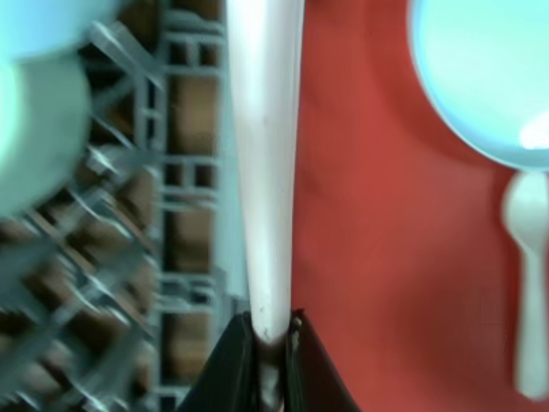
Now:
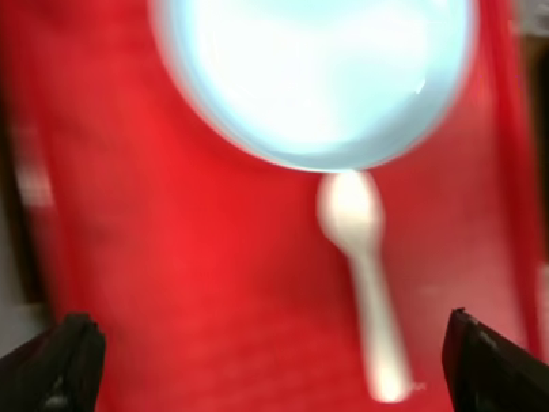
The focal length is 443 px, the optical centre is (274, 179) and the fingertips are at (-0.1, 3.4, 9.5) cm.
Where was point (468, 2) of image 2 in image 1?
out of view
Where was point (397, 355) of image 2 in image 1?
[545, 354]
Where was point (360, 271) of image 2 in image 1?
[527, 267]
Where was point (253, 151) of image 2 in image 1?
[455, 131]
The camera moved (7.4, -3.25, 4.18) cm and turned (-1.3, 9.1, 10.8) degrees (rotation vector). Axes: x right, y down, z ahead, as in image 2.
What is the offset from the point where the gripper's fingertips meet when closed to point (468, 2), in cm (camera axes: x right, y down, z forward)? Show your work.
In image 1: out of view, so can't triangulate
Depth: about 26.5 cm
Right of the camera = (x - centre x) * depth / focal length = (468 - 274) * 26.5 / 443 = 11.6 cm
Down from the camera = (y - centre y) * depth / focal length = (2 - 179) * 26.5 / 443 = -10.6 cm
From the fingertips = (right, down, depth) - fingertips = (11.6, -10.6, 26.5) - (-0.1, 3.4, 9.5) = (11.7, -14.0, 17.0) cm
Would the fingertips close on that exact spot? no
